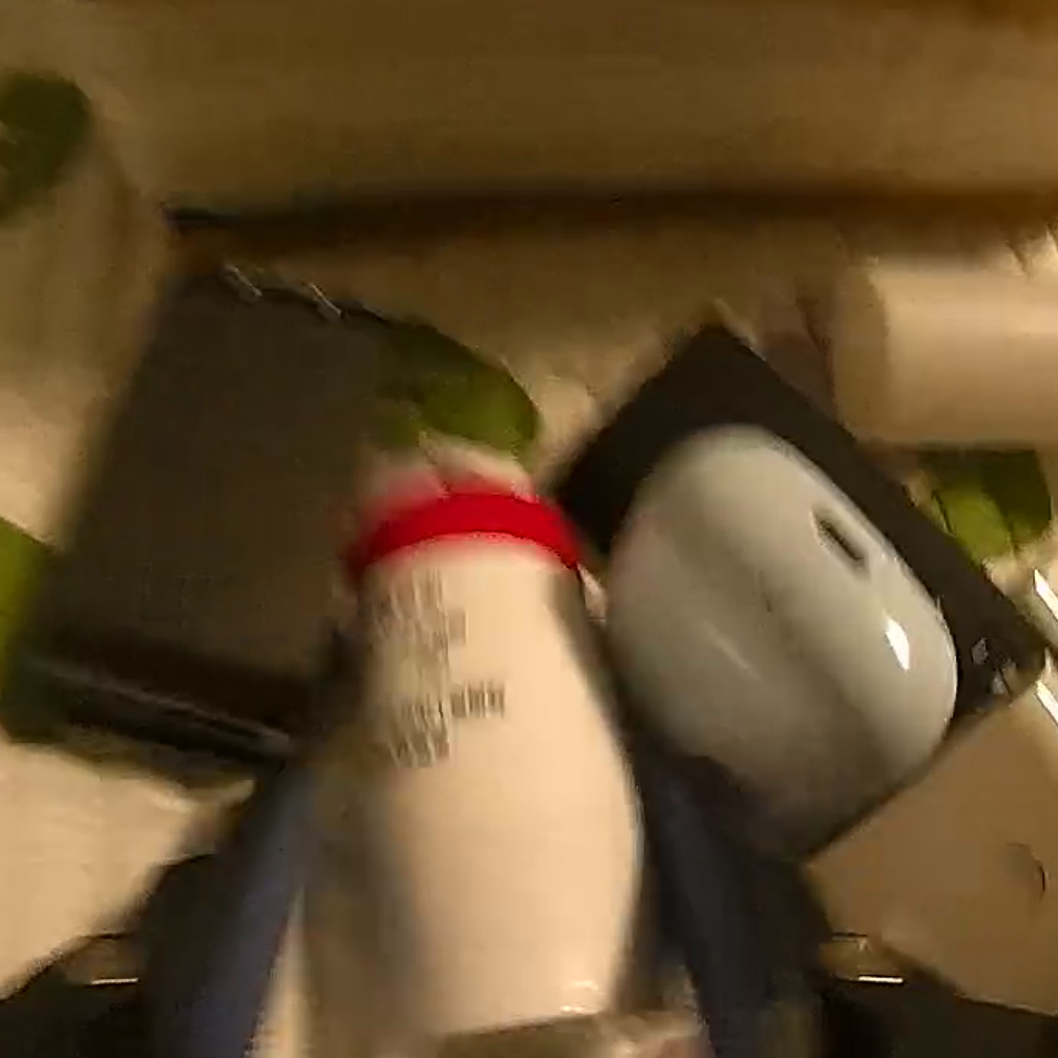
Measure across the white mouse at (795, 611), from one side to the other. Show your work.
True size ≈ 3.5 cm
Edge pixels: (662, 735), (879, 535)
Size in pixels = √((879 - 662)² + (735 - 535)²) = 295 px
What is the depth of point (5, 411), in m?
0.155
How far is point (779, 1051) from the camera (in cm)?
7.0
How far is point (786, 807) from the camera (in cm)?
10.7
